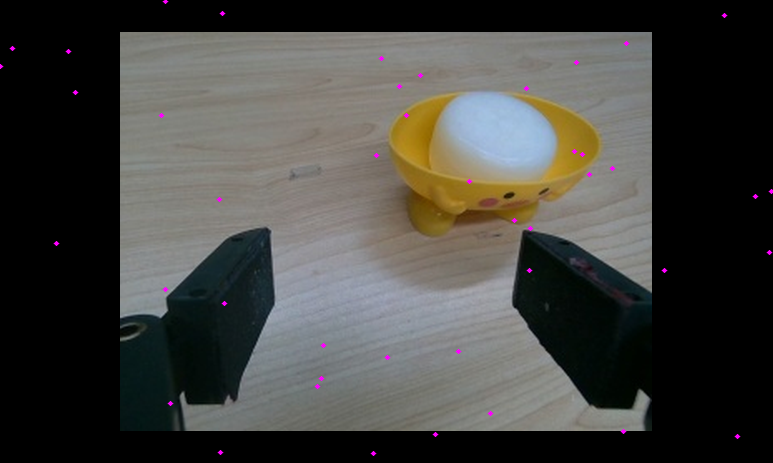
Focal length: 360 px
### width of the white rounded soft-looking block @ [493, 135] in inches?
Around 2.5 in.

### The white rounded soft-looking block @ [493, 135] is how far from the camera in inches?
Around 7.2 in.

